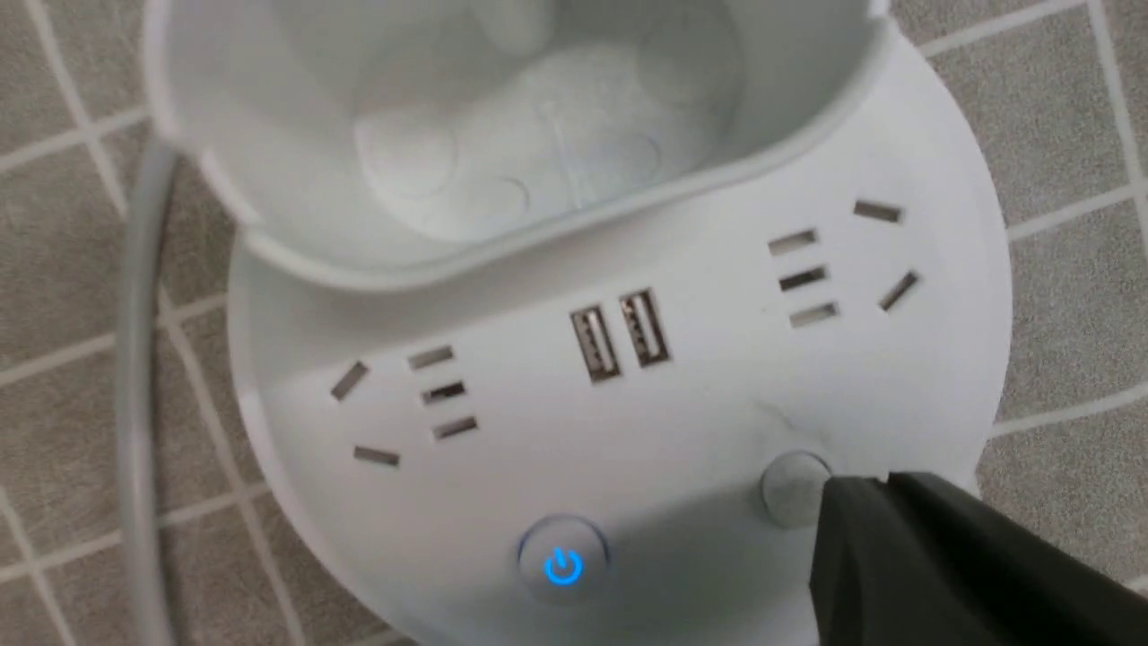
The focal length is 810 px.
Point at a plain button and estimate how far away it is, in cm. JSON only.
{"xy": [796, 488], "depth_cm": 14.1}
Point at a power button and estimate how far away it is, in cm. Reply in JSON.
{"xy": [563, 560], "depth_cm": 14.3}
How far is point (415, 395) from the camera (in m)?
0.139
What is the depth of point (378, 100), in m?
0.139
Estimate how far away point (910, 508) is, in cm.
10.5
